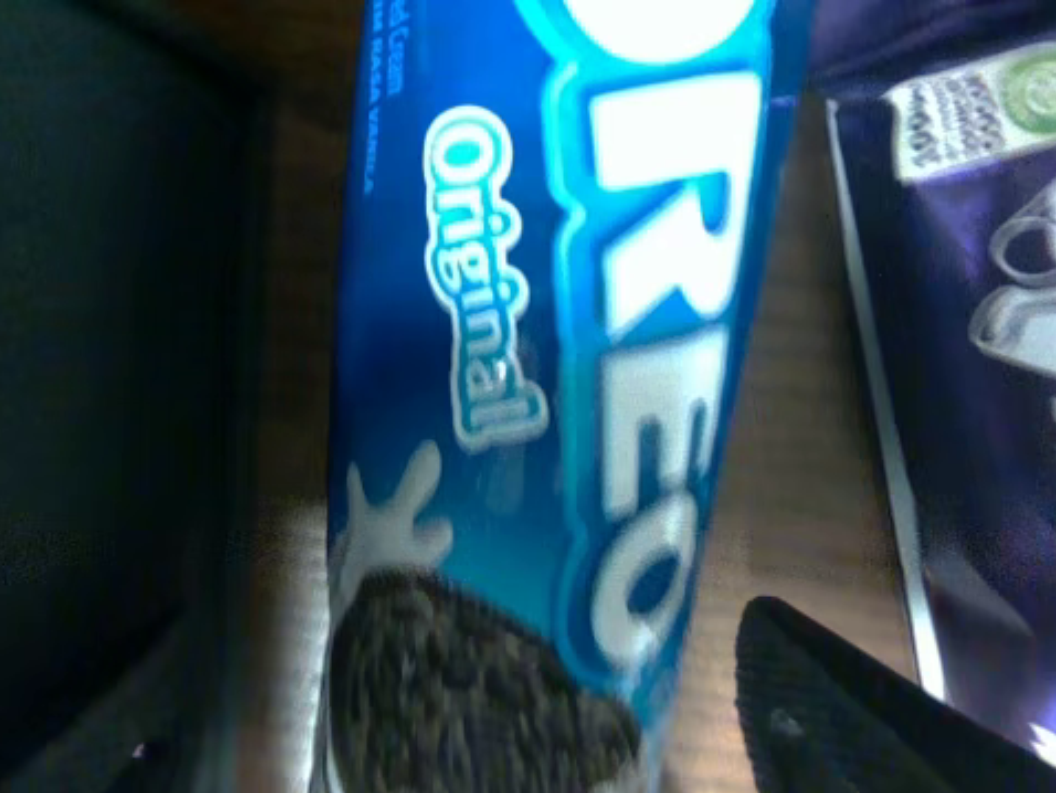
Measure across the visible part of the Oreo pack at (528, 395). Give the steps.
True size: about 4.0 cm
Edge pixels: (336, 383), (731, 408)
Apparent size = sqrt((731 - 336)^2 + (408 - 383)^2) = 396 px
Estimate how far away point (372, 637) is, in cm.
7.3
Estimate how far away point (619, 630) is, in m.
0.071
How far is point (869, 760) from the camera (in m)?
0.065
